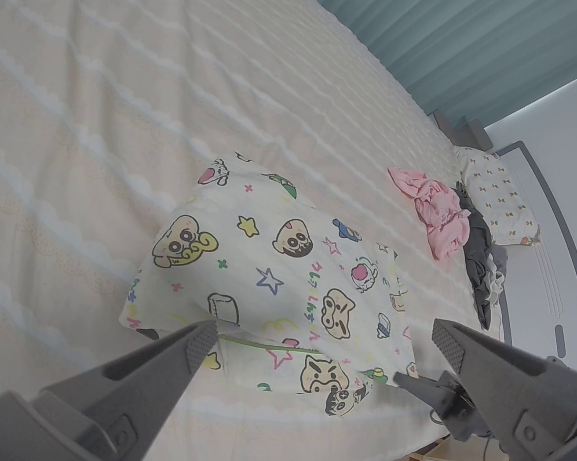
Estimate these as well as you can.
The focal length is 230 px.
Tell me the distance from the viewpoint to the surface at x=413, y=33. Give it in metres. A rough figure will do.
0.90
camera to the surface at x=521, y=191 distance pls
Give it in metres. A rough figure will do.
0.92
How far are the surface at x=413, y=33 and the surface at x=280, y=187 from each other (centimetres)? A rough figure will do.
145
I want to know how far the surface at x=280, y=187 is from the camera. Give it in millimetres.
237
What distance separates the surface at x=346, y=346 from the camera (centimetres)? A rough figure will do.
22
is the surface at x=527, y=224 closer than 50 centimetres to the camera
Nope
